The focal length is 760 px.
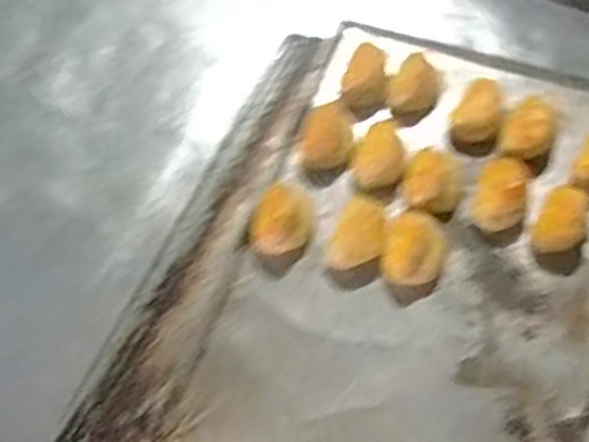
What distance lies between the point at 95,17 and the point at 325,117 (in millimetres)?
265

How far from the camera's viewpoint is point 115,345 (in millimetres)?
643

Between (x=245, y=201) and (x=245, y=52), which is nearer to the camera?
(x=245, y=201)

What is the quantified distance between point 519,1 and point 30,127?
1.685 feet

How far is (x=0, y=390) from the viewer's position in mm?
647

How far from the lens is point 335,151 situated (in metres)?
0.69

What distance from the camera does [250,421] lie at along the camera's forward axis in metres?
0.59

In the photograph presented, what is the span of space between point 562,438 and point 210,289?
0.31 metres

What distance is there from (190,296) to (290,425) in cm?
14.2

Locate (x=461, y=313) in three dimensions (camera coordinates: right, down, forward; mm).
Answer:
(141, 78, 627)

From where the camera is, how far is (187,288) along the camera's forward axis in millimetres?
655

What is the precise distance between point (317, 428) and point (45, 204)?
13.12 inches

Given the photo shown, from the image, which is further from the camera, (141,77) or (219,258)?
(141,77)

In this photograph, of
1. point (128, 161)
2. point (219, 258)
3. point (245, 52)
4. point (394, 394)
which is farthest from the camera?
point (245, 52)

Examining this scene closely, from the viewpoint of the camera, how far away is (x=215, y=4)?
848 mm

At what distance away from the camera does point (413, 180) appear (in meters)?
0.67

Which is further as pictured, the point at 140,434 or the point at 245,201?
the point at 245,201

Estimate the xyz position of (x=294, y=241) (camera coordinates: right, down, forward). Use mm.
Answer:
(1, 19, 652)

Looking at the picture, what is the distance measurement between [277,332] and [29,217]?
0.867 feet

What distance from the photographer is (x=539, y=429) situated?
570mm

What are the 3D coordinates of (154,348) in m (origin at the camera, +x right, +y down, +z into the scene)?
(-0.113, 0.106, 0.633)

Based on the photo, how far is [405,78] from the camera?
0.71 m

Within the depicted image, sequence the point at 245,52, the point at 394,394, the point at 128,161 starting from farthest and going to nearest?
the point at 245,52 → the point at 128,161 → the point at 394,394
